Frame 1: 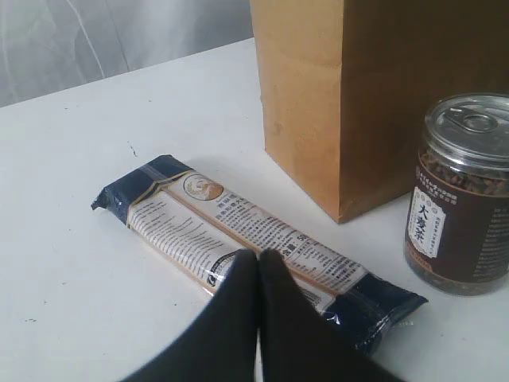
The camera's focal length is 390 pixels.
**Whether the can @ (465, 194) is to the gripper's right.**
Yes.

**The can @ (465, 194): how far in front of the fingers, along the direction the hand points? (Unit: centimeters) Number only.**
10.4

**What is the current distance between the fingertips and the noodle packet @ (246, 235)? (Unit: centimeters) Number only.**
19.0

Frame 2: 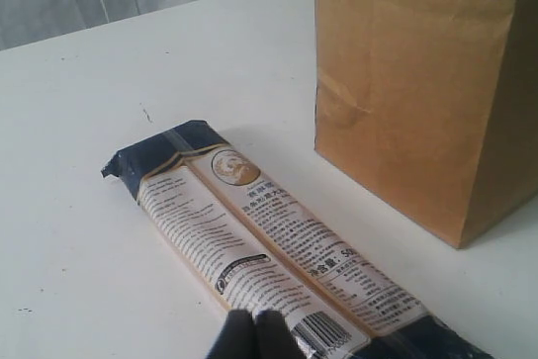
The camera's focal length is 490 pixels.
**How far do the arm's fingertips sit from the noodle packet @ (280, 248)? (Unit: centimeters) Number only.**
16.3

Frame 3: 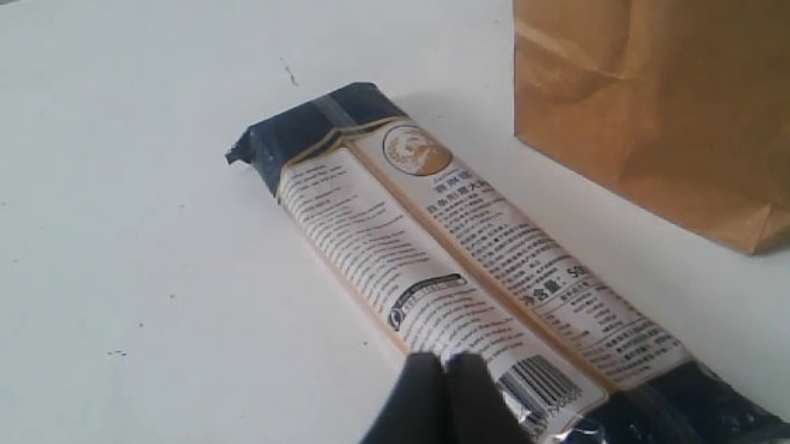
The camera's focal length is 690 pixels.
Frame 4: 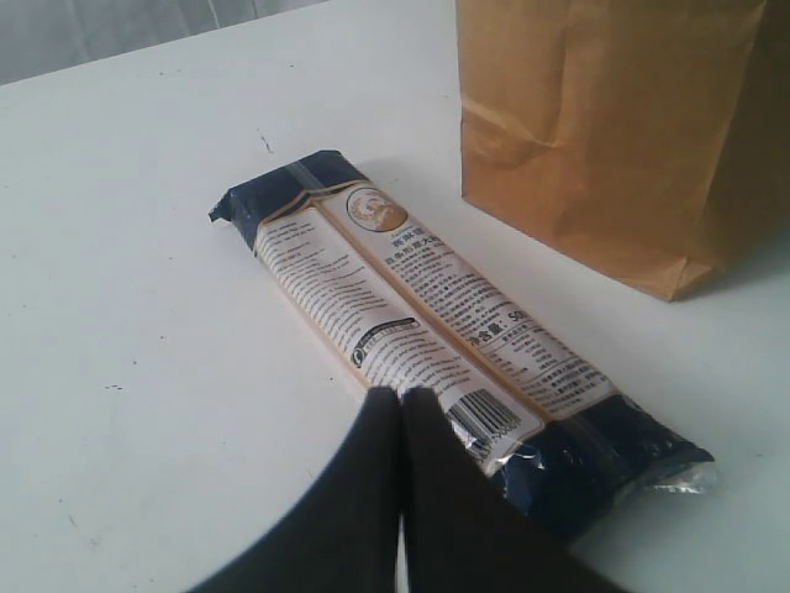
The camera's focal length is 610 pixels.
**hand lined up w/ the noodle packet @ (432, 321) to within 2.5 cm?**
No.

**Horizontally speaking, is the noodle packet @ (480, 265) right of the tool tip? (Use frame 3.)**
Yes.

